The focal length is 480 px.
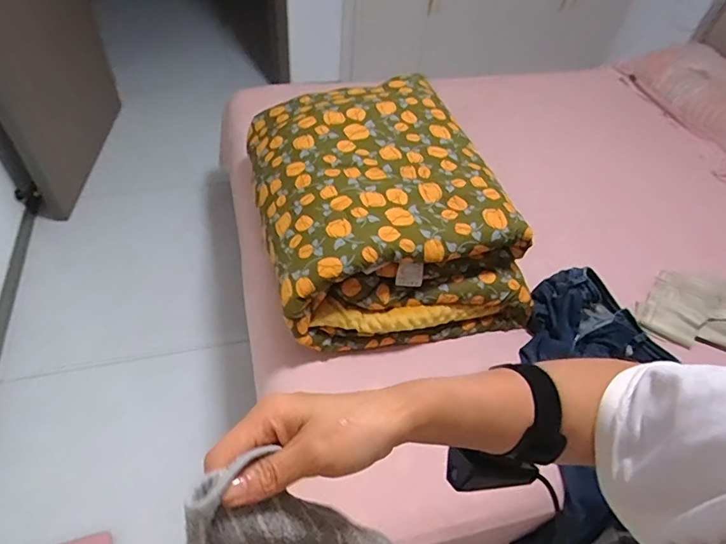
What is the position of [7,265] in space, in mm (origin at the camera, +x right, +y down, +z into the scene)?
(-1198, -20, 1632)

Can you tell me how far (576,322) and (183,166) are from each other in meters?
1.785

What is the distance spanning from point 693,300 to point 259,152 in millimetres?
1074

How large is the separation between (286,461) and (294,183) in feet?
2.650

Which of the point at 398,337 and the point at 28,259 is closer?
the point at 398,337

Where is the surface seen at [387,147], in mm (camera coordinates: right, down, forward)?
(54, -276, 1069)

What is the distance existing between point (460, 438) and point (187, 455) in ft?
4.103

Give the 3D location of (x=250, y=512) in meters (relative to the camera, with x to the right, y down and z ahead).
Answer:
(-0.061, 0.131, 0.264)

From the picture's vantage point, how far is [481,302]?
3.311ft

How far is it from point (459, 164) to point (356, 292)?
0.375m

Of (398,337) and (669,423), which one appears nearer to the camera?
(669,423)

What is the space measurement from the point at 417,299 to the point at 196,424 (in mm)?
810

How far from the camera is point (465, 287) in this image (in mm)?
991

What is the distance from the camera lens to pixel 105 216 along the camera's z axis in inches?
74.52

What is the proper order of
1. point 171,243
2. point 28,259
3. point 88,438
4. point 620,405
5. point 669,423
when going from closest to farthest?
point 669,423 < point 620,405 < point 88,438 < point 28,259 < point 171,243

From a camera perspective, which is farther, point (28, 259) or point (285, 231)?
point (28, 259)

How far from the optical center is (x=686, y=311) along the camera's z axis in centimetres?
113.5

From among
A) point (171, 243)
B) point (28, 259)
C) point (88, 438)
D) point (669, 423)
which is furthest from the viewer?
point (171, 243)

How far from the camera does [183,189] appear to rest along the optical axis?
83.30 inches

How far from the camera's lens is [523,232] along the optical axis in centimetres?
97.7

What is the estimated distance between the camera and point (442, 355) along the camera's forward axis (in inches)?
40.52

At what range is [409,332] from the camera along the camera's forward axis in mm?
1005

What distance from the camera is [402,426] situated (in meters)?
0.288
